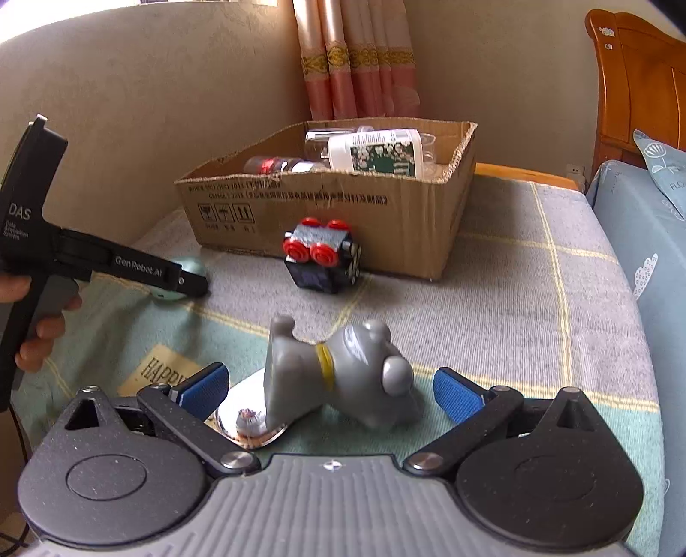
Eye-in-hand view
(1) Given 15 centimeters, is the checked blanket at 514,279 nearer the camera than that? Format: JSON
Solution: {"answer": false}
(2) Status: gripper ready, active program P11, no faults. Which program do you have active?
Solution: Program P11
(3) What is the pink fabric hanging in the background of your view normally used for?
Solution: It is a curtain, normally used to cover a window.
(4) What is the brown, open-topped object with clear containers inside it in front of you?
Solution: A cardboard box
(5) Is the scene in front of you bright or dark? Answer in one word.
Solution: Bright
